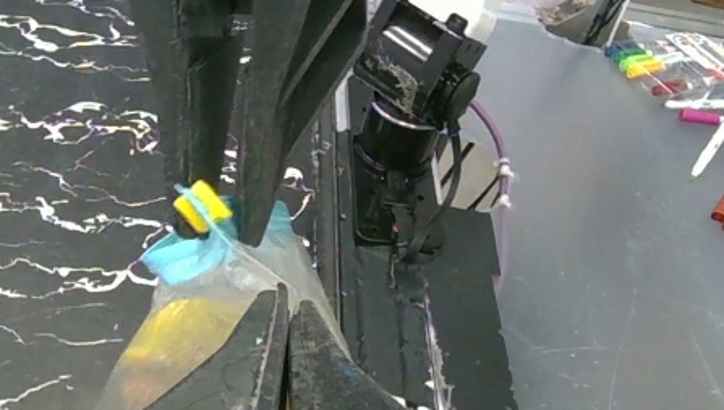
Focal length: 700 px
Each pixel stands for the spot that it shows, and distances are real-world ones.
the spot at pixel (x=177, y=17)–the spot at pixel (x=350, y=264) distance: 37.3 cm
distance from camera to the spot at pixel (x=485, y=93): 71.3 cm
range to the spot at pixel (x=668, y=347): 54.9 cm
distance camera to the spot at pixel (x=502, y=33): 79.3 cm
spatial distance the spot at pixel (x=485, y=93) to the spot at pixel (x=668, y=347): 29.5 cm
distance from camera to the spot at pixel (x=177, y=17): 16.4 cm
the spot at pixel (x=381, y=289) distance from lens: 51.7 cm
